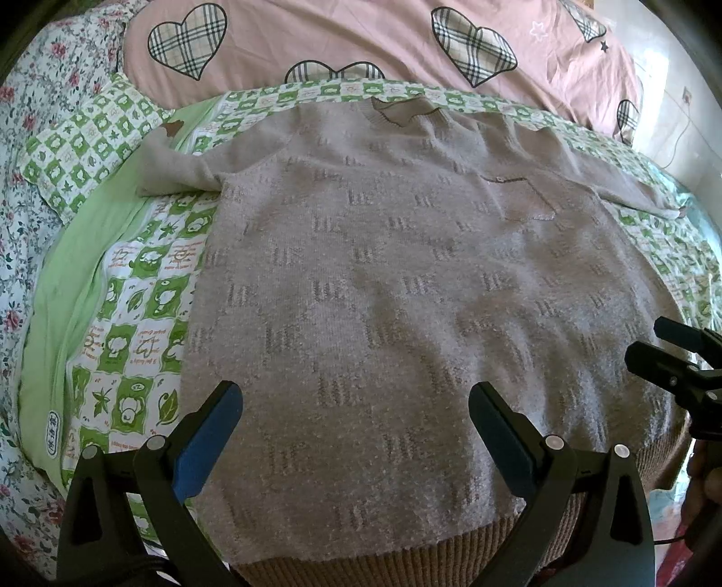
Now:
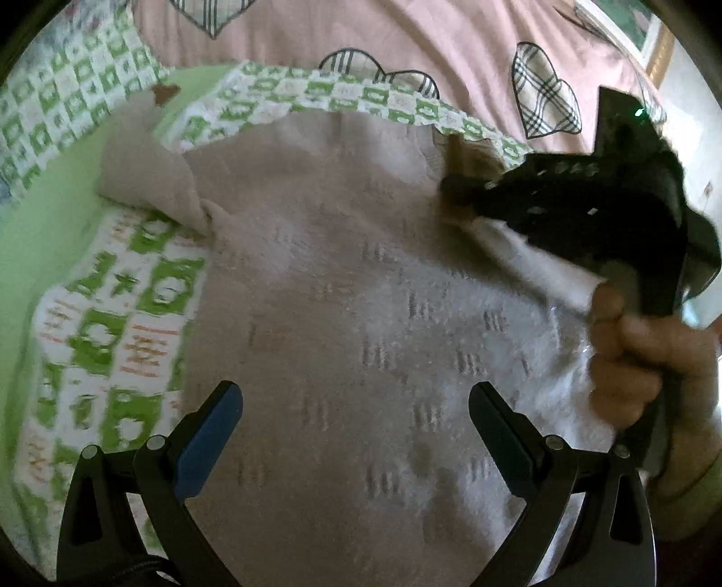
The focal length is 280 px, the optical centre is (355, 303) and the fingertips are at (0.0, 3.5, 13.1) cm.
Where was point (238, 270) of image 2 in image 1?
[237, 197]
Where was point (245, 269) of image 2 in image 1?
[241, 196]
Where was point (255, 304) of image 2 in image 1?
[247, 213]
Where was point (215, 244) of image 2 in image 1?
[222, 188]
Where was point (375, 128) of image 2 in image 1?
[324, 108]
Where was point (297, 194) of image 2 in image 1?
[272, 157]
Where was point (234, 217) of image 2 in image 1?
[233, 174]
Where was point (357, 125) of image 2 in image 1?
[311, 110]
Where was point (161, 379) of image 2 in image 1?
[190, 267]
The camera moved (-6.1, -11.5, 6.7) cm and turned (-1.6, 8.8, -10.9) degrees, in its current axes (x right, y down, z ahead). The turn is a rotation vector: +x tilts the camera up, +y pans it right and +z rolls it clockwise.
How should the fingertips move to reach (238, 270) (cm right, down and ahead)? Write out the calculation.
In image 1: (237, 197)
Lens distortion: too large to triangulate
Estimated depth ≈ 15.4 cm
Right of the camera ≈ -6.9 cm
Down from the camera ≈ -2.0 cm
From the fingertips = (right, down, depth) − fingertips = (-6.9, -2.0, 15.4) − (0.0, 3.5, 13.1) = (-6.9, -5.5, 2.3) cm
Between the fingers? no
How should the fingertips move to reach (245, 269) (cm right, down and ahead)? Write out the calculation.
In image 1: (241, 196)
Lens distortion: too large to triangulate
Estimated depth ≈ 15.6 cm
Right of the camera ≈ -6.5 cm
Down from the camera ≈ -2.0 cm
From the fingertips = (right, down, depth) − fingertips = (-6.5, -2.0, 15.6) − (0.0, 3.5, 13.1) = (-6.5, -5.5, 2.5) cm
Between the fingers? no
